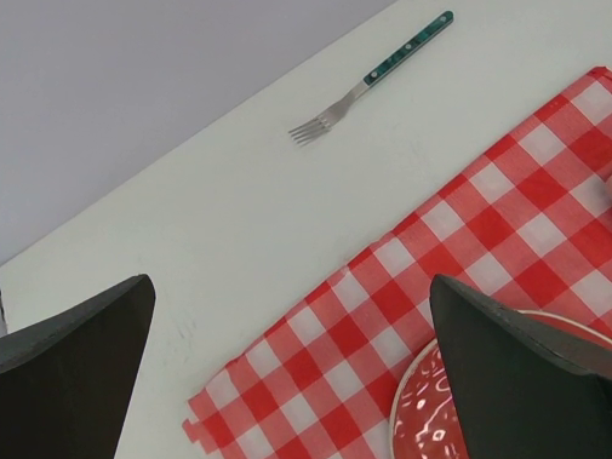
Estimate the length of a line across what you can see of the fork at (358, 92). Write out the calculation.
Actual size ~ 21.3 cm
Endpoints: (296, 141), (452, 20)
Size in the image = sqrt((452 - 296)**2 + (141 - 20)**2) = 197 px
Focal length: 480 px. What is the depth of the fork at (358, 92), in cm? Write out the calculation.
Distance from the camera = focal length * actual size / size in the image = 480 * 21.3 / 197 = 51.9 cm
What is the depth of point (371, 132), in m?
0.514
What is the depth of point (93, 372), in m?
0.107
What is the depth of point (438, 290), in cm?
14.4
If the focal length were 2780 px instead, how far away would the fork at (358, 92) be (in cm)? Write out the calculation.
Distance from the camera = focal length * actual size / size in the image = 2780 * 21.3 / 197 = 300.6 cm
